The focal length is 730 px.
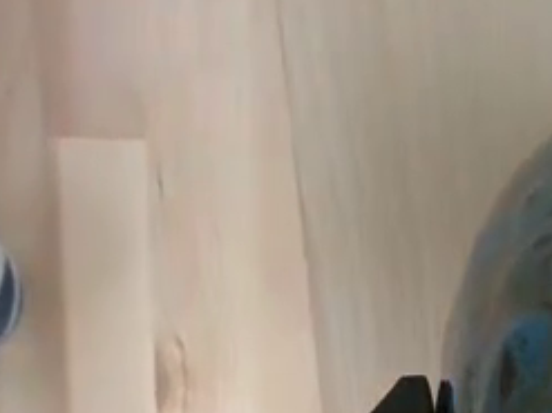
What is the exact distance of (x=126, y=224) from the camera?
344 mm

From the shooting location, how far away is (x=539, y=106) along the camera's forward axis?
302mm

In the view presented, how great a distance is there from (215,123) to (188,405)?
5.24 inches

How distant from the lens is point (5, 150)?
13.80 inches

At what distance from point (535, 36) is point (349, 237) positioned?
118 millimetres

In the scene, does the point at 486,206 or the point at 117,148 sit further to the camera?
the point at 117,148

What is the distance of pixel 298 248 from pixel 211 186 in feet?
0.156

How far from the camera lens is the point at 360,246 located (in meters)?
0.324

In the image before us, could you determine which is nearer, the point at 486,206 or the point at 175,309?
the point at 486,206

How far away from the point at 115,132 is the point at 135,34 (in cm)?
4.3

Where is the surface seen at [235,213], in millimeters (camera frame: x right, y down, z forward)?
(-16, 4, 334)

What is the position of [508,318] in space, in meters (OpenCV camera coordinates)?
(0.027, 0.013, 0.079)

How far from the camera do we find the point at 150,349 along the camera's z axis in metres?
0.349

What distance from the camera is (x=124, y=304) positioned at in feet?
1.145

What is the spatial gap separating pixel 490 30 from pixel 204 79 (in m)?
0.125

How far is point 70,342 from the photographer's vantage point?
1.168 ft

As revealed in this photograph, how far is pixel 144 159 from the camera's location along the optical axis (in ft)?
1.112

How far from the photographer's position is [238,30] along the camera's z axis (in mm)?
324

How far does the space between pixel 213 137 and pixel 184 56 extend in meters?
0.036

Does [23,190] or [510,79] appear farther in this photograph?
[23,190]

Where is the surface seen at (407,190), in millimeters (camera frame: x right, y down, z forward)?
(59, -7, 317)
